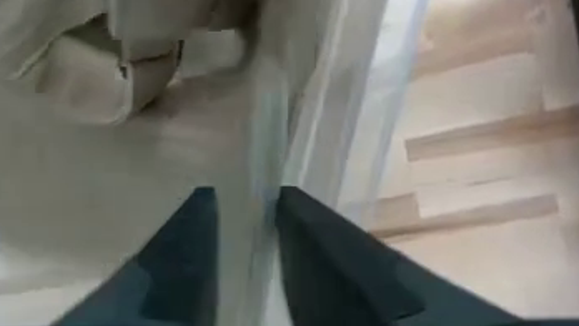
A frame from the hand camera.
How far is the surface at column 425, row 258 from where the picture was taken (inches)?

Roughly 12.5 inches.

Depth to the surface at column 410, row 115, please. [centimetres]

Roughly 30.7 centimetres.

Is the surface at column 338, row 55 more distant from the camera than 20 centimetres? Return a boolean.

True

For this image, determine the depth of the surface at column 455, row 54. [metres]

Roughly 0.304 metres.

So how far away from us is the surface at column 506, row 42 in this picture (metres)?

Roughly 0.305 metres.

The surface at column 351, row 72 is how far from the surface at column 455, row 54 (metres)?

Roughly 0.056 metres.

